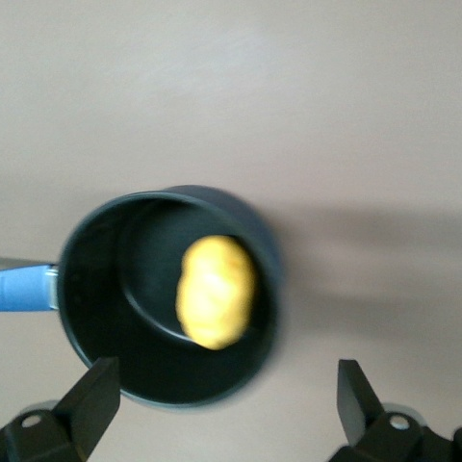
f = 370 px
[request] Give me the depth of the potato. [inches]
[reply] 11 inches
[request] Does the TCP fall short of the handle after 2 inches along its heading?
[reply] yes
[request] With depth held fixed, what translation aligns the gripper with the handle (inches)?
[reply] 6 inches left, 0 inches up
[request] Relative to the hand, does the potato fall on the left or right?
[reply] left
